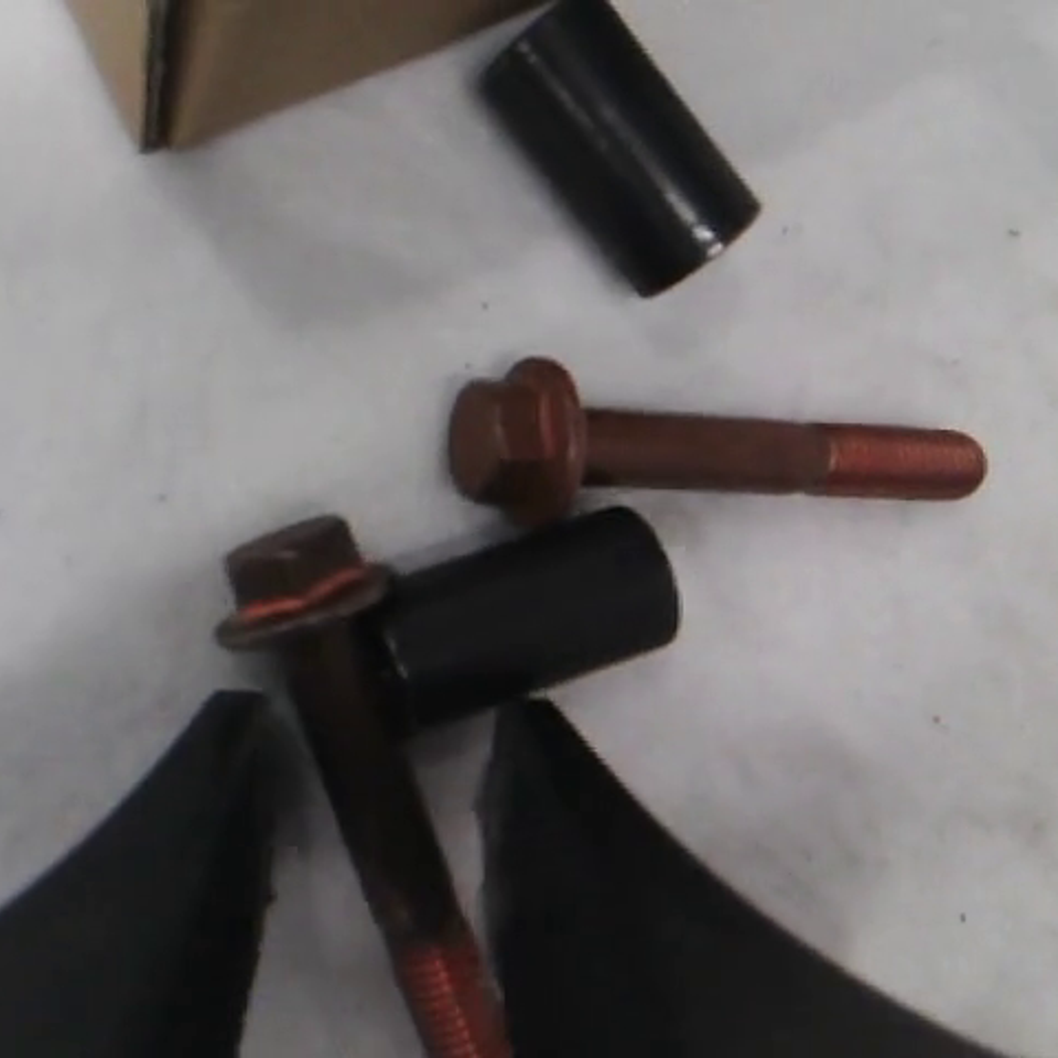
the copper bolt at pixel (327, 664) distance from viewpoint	11 cm
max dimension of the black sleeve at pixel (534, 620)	3 cm
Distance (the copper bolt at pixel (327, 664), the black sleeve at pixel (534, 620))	2 cm
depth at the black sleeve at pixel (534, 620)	12 cm
